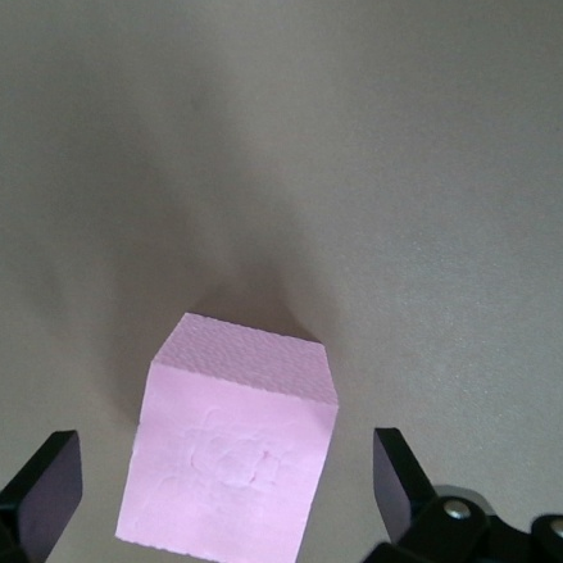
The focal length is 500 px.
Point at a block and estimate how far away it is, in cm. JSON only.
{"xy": [237, 416], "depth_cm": 15.1}
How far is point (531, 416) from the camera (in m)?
0.21
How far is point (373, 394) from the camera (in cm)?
21.4
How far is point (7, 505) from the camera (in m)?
0.11
